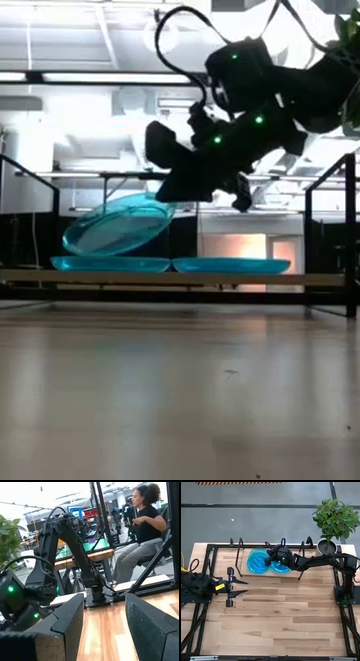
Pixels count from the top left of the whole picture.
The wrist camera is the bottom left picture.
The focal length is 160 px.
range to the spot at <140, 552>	2.1 meters.
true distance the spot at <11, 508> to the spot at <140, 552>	3.5 meters.
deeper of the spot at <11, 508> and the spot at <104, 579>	The spot at <11, 508>.
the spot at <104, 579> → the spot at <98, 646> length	0.3 meters.
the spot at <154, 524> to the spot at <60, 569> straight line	1.3 meters.
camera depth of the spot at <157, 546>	2.0 meters.
